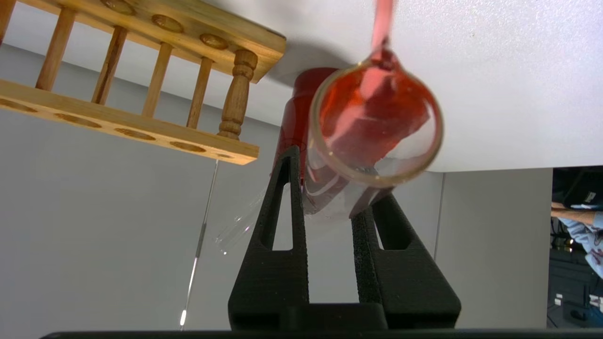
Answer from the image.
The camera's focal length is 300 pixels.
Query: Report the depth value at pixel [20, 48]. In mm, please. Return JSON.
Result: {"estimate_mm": 314}
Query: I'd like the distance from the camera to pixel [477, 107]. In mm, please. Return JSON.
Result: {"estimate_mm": 257}
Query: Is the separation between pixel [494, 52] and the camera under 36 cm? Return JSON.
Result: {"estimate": true}
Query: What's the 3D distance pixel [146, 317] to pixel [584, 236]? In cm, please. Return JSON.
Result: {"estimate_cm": 191.2}
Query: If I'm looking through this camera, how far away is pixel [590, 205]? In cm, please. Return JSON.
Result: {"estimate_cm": 139.9}
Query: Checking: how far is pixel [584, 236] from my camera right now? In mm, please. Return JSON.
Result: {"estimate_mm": 1455}
